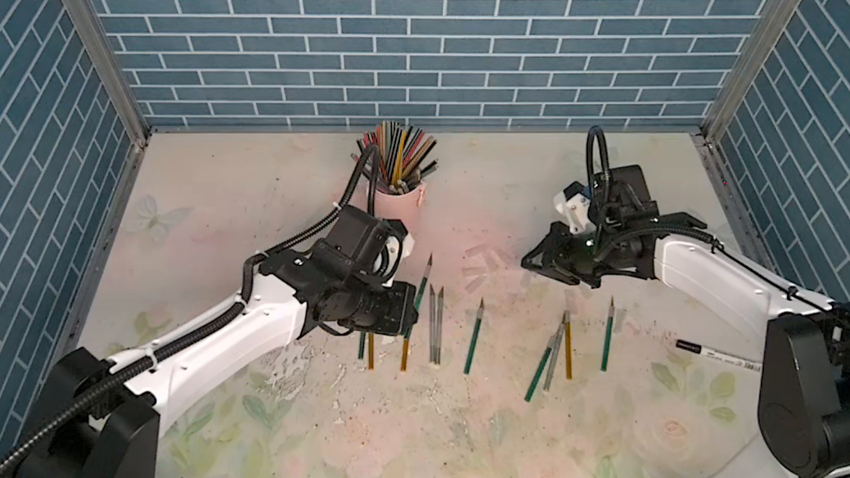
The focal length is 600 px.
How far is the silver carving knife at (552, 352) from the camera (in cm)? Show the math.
Endpoints: (544, 388), (561, 317)
True size ~ 11.5 cm
Size in the image = sqrt((561 - 544)**2 + (388 - 317)**2) = 73 px
Depth = focal length * true size / size in the image = 600 * 11.5 / 73 = 94.5 cm
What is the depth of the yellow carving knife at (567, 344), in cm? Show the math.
Endpoints: (567, 311), (567, 378)
True size ~ 10.7 cm
Size in the image = 378 - 311 = 67 px
Depth = focal length * true size / size in the image = 600 * 10.7 / 67 = 95.8 cm
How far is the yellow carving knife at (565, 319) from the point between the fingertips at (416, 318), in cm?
27.7
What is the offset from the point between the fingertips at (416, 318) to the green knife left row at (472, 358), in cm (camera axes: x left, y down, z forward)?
-8.8, 8.0, 8.9
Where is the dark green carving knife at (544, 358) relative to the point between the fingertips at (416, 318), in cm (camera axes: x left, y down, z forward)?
-19.9, 8.0, 8.9
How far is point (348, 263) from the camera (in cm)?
65.8
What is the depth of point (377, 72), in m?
1.163
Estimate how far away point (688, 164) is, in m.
1.211
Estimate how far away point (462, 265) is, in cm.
103.1
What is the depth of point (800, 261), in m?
1.017
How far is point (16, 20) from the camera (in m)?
0.878
